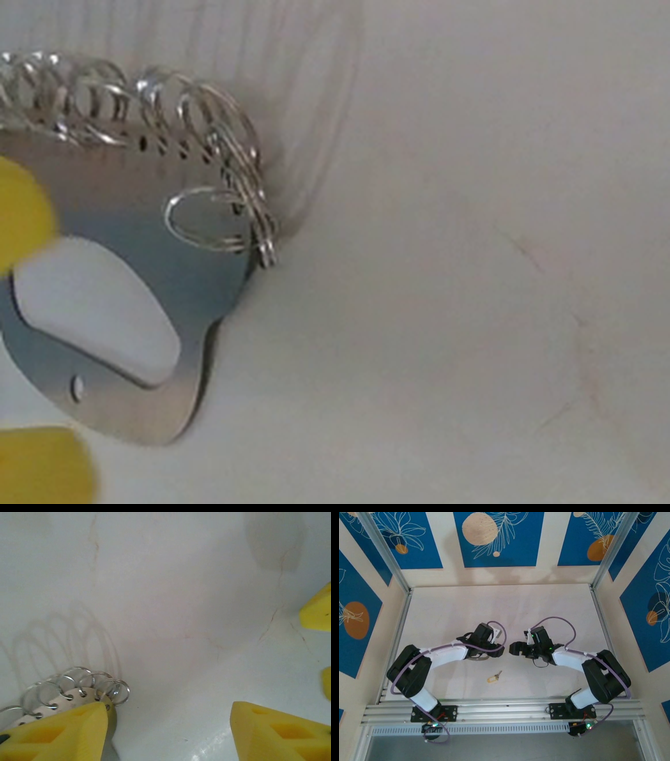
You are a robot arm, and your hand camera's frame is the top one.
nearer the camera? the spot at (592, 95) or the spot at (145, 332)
The spot at (592, 95)

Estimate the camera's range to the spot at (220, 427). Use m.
0.213 m

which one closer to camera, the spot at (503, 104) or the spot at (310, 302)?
The spot at (503, 104)

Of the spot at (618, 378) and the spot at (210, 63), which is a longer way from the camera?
The spot at (210, 63)

